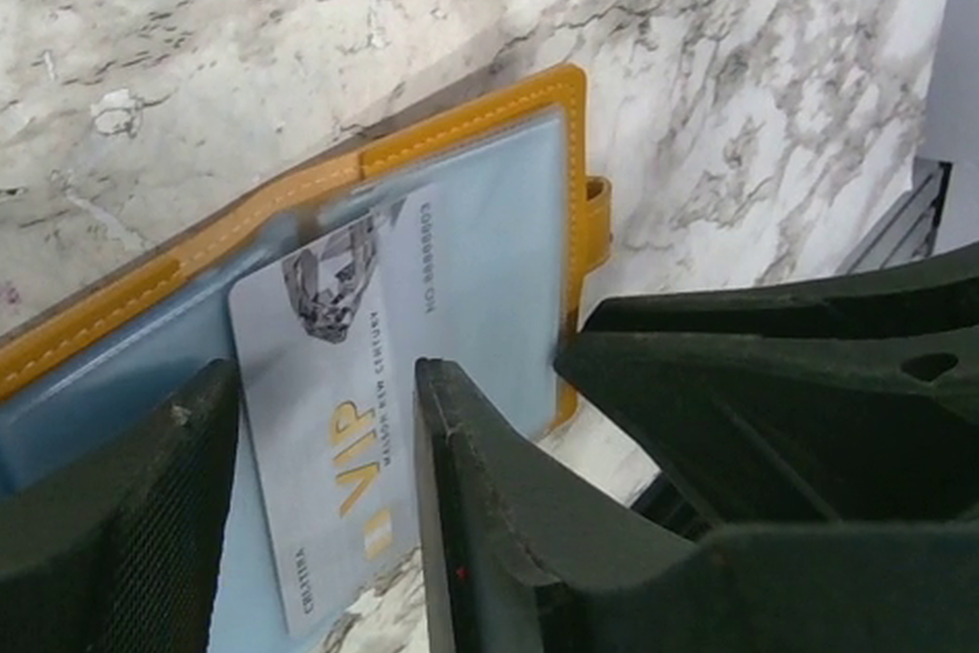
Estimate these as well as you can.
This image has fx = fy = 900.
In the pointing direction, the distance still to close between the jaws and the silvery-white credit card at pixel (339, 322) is 0.8 inches.
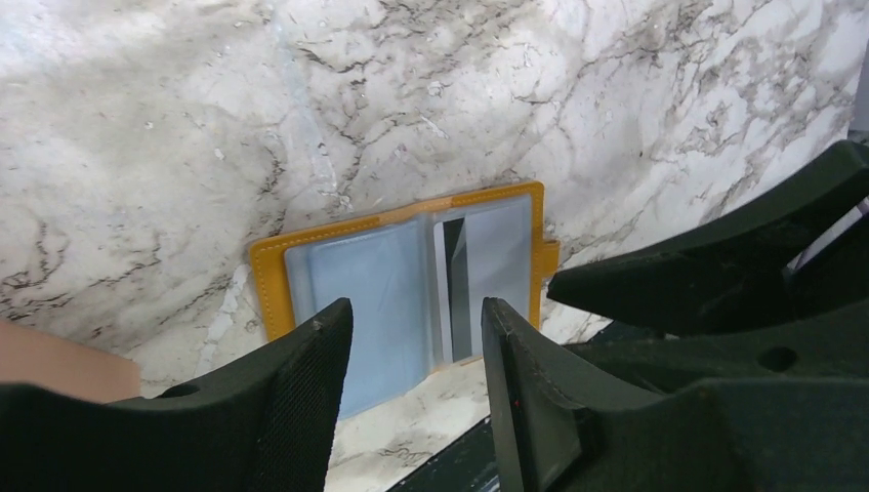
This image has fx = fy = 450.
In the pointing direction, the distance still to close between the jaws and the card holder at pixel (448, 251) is 2.5 inches.
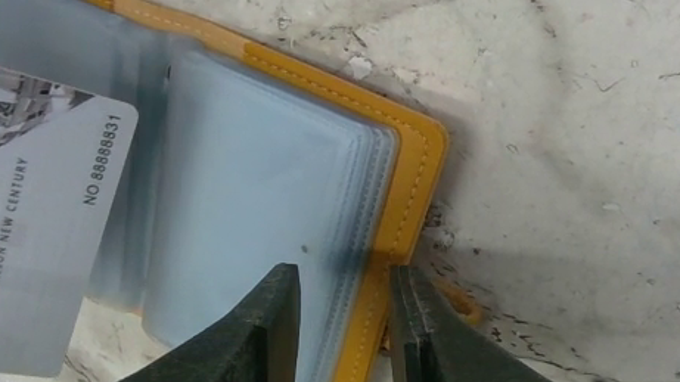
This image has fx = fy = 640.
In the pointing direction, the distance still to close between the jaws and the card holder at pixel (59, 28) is 2.7 inches.
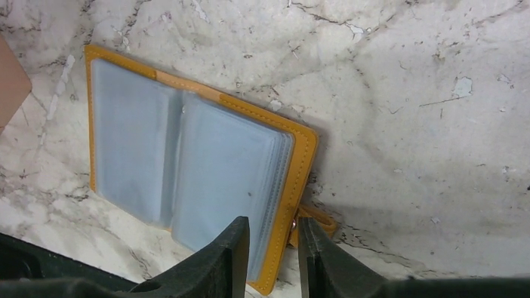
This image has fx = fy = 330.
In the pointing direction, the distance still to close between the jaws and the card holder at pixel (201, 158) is 1.6 inches.
